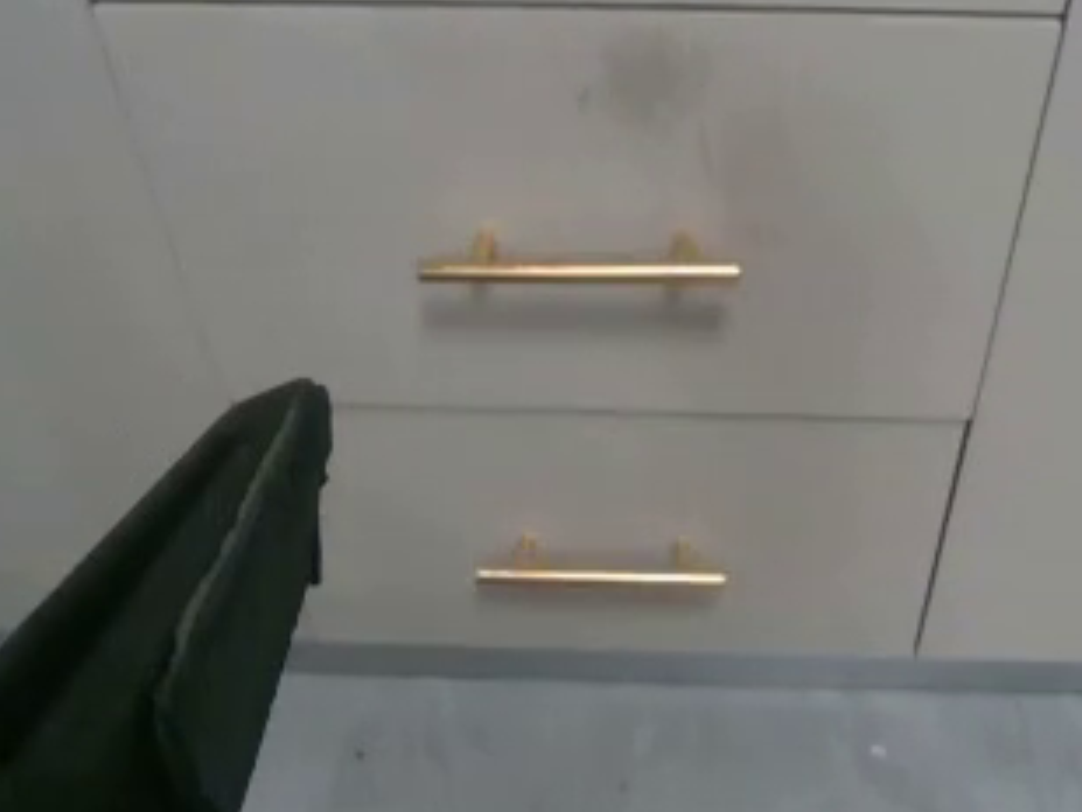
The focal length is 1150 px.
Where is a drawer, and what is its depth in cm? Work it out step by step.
Pixel: (810, 138)
Edges: (161, 200), (1012, 220)
Apparent size = sqrt((1012 - 161)^2 + (220 - 200)^2) = 851 px
Physical size: about 38.9 cm
Depth = focal length * physical size / apparent size = 1150 * 38.9 / 851 = 52.6 cm
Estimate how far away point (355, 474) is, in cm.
64.2
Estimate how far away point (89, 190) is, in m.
0.524
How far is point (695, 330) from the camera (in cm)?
56.1
